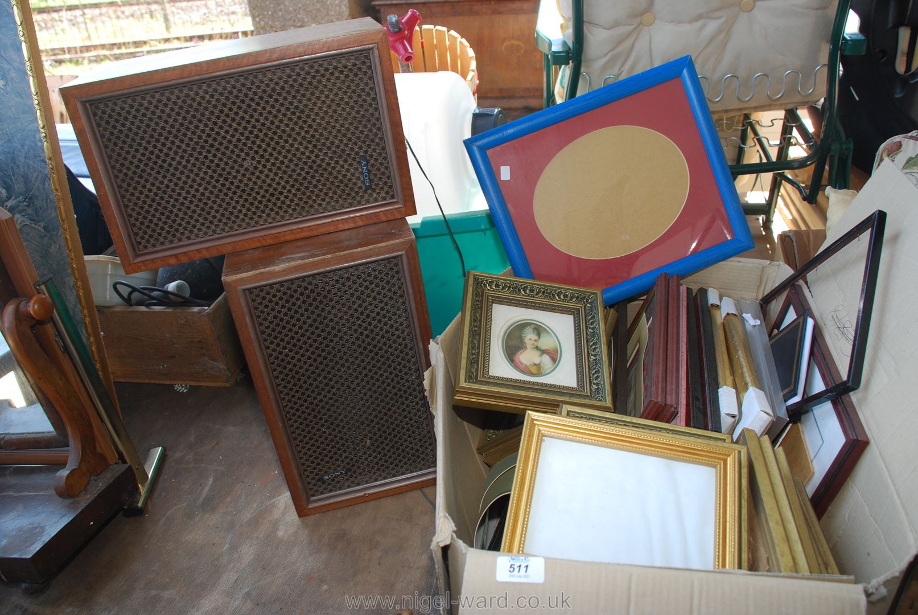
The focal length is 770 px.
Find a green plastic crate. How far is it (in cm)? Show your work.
Pixel: (448, 259)
Edge pixels: (431, 332), (474, 211)
Size in the image = sqrt((474 - 431)**2 + (332 - 211)**2) = 128 px
Physical size ~ 19.9 cm
Distance from the camera = focal length * physical size / size in the image = 770 * 19.9 / 128 = 119.7 cm
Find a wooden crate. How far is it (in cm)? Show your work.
Pixel: (172, 345)
Edge pixels: (102, 338), (242, 351)
Size in the image = sqrt((242 - 102)**2 + (351 - 338)**2) = 141 px
Physical size ~ 23.8 cm
Distance from the camera = focal length * physical size / size in the image = 770 * 23.8 / 141 = 130.0 cm
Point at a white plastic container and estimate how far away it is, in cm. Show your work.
Pixel: (439, 140)
Edge pixels: (428, 73), (452, 212)
Size in the image = sqrt((452 - 428)**2 + (212 - 73)**2) = 141 px
Physical size ~ 22.6 cm
Distance from the camera = focal length * physical size / size in the image = 770 * 22.6 / 141 = 123.4 cm
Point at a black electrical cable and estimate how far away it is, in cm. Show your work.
Pixel: (438, 205)
Edge pixels: (407, 139), (464, 278)
Size in the image = sqrt((464 - 407)**2 + (278 - 139)**2) = 150 px
Physical size ~ 22.7 cm
Distance from the camera = focal length * physical size / size in the image = 770 * 22.7 / 150 = 116.5 cm
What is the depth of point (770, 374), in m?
0.931
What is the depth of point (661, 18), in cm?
118.3
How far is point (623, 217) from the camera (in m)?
1.072
